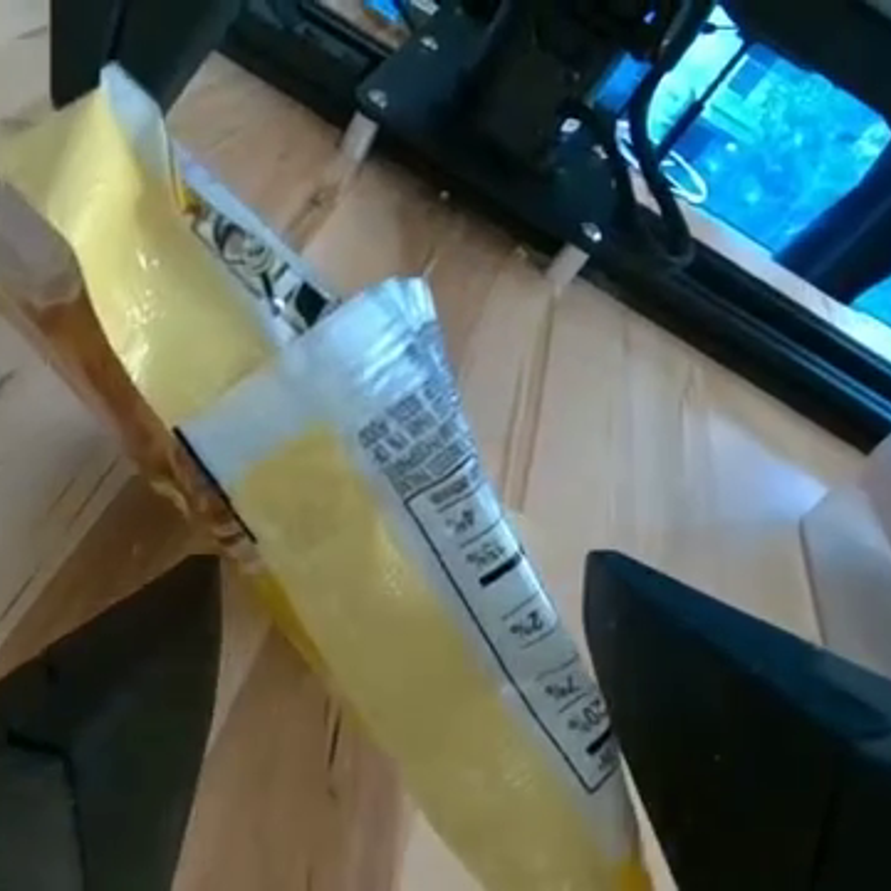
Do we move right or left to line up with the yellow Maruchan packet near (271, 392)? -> Confirmed: left.
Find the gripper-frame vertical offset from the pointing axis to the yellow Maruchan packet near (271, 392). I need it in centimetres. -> Target offset 3.4 centimeters up.
